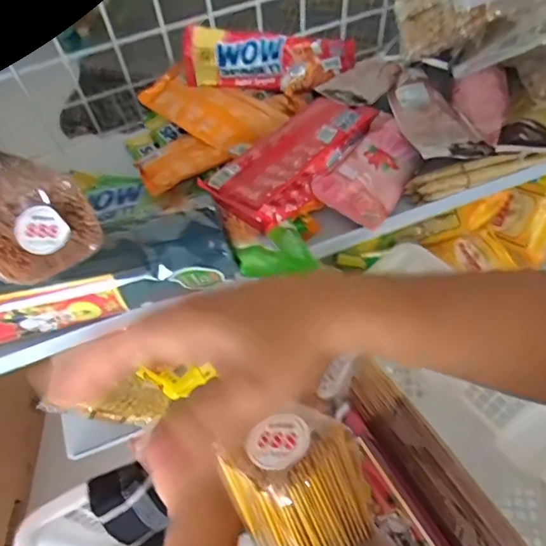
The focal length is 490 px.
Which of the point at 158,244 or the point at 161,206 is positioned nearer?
the point at 158,244

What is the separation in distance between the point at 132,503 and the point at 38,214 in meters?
0.246

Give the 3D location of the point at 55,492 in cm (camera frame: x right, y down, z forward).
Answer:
(-55.2, 55.9, 124.9)

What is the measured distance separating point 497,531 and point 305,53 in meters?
0.621

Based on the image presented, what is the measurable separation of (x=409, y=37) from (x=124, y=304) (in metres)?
0.489

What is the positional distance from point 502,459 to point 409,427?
0.128 metres

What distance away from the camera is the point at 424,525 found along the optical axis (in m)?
0.501

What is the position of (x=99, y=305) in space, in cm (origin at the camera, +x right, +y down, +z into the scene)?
(-17.6, 3.3, 49.7)

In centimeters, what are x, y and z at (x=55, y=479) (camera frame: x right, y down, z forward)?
(-55.7, 52.8, 126.0)

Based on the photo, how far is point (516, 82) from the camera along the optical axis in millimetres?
638

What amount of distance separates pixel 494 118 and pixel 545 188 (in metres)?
0.338

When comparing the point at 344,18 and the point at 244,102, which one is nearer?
the point at 244,102

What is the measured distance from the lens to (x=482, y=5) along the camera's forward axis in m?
0.596

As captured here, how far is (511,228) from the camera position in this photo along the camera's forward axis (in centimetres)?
89.1

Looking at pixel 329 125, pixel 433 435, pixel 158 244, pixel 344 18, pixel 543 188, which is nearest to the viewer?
pixel 158 244

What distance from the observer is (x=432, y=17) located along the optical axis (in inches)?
24.60

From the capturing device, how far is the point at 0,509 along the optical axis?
1.135 m

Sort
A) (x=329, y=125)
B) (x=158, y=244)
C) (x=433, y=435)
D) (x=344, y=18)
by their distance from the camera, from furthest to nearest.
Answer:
(x=344, y=18), (x=329, y=125), (x=433, y=435), (x=158, y=244)

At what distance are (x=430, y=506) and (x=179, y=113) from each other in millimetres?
527

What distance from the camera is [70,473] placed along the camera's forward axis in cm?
127.7

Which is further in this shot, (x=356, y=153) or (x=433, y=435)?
(x=356, y=153)

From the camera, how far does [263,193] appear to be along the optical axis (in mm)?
512

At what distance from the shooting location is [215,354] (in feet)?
0.784
